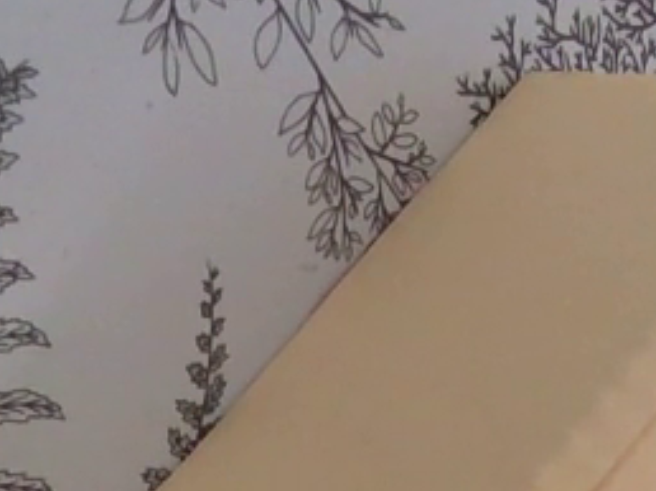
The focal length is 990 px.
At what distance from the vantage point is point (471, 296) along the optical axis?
0.096 metres

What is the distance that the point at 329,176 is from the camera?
0.357ft

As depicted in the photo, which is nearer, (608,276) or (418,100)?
(608,276)

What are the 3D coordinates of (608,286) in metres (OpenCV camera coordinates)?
(0.024, 0.004, 0.087)

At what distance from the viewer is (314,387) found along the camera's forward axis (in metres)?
0.100

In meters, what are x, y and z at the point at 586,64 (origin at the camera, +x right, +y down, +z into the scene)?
(0.031, -0.021, 0.126)

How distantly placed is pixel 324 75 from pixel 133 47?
0.070ft

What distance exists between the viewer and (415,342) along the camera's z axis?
0.315 ft

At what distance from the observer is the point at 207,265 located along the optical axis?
0.103 m

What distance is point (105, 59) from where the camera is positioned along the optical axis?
92mm

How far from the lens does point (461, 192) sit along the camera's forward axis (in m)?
0.110

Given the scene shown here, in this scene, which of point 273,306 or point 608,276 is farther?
point 273,306

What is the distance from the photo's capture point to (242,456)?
99mm

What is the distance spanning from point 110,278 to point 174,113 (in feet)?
0.056

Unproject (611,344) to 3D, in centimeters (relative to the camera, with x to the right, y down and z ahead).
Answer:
(2.3, 0.8, 8.3)

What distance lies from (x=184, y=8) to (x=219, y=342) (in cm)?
3.4

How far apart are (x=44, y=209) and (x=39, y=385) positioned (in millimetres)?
17

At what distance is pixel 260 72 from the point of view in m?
0.102

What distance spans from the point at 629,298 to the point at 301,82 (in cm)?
4.0

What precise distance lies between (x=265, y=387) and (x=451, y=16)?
0.148ft
